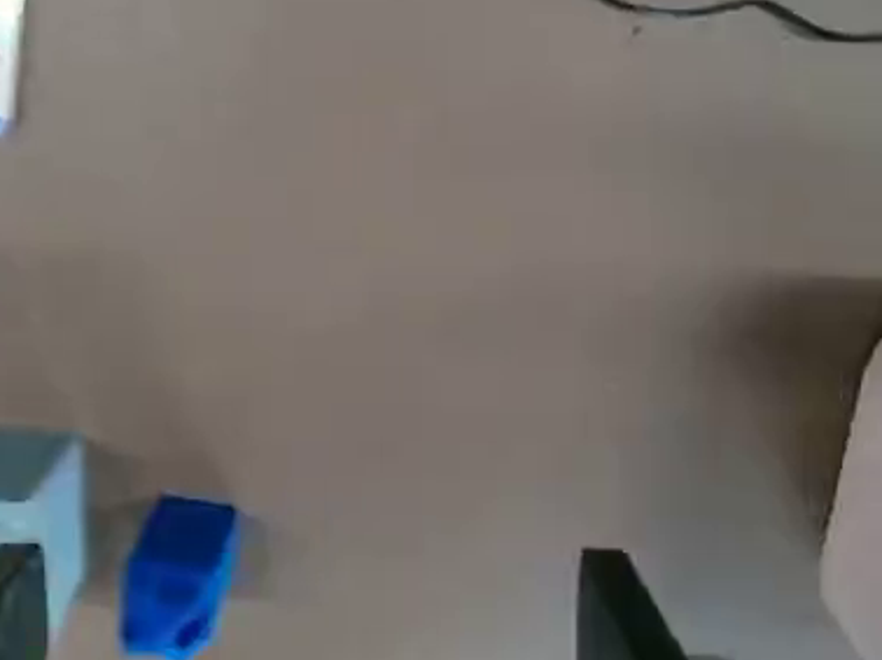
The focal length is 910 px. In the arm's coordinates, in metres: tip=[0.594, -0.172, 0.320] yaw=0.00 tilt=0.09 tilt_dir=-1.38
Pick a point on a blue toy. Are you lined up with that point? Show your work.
Blue toy: pixel (176, 574)
Where the gripper would land: (350, 233)
Error right in the picture ≈ -0.085 m
Error up in the picture ≈ -0.159 m
Picture right, in the arm's axes = (cos(yaw), sin(yaw)) = (cos(0.00), sin(0.00)) = (1.000, 0.000)
Picture up, in the arm's axes = (-sin(yaw), cos(yaw)) = (0.000, 1.000)
Move = error right × picture right + error up × picture up = -0.085 × (1.000, 0.000) + (-0.159) × (0.000, 1.000) = (-0.085, -0.159) m
New position = tip + move = (0.594, -0.172) + (-0.085, -0.159) = (0.509, -0.331) m
Length of the move = √((-0.085)² + (-0.159)²) = 0.180 m
Lined up (within 0.02 m)? 0.180 ≥ 0.02, so no
